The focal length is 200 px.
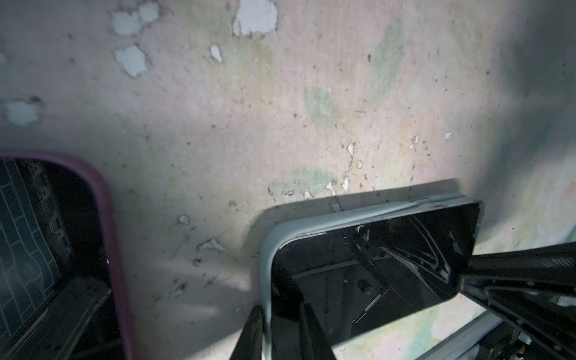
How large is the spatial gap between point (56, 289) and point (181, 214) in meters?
0.040

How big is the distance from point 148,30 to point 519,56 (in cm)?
21.6

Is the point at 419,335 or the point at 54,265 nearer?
the point at 54,265

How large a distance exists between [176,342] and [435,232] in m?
0.139

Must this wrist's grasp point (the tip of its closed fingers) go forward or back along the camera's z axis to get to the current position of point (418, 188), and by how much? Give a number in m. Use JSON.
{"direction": "forward", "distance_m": 0.031}

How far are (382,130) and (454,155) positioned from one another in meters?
0.068

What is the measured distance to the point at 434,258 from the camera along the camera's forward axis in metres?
0.119

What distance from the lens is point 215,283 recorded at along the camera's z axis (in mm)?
85

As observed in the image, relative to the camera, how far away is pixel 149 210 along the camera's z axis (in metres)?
0.069

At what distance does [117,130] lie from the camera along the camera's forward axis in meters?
0.061

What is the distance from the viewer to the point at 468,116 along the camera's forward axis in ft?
0.422

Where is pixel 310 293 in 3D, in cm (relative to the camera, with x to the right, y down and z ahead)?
(1.4, 4.2, 9.4)

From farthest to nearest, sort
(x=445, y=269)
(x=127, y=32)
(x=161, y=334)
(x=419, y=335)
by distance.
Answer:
1. (x=419, y=335)
2. (x=445, y=269)
3. (x=161, y=334)
4. (x=127, y=32)

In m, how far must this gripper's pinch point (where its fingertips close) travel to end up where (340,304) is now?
0.033

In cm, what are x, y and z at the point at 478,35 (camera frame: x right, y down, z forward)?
(11.1, -8.5, 11.4)

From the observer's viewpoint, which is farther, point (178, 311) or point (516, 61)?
point (516, 61)

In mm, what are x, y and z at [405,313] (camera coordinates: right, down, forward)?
(78, 68, 126)

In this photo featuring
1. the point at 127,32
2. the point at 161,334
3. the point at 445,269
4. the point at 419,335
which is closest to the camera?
the point at 127,32

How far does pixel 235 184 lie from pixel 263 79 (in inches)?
1.48

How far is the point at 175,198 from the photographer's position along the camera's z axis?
0.234 feet

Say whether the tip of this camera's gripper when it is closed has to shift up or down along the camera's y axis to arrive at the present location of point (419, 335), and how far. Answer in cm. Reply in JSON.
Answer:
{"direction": "down", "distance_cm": 6.0}

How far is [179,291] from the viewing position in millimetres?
80

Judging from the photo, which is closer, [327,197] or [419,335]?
[327,197]

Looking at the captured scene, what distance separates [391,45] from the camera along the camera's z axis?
9.3 centimetres

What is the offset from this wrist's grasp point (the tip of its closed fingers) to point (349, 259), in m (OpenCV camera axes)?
(0.035, -0.022, 0.004)

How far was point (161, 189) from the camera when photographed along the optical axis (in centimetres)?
6.9

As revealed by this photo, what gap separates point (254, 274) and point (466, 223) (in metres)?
0.124
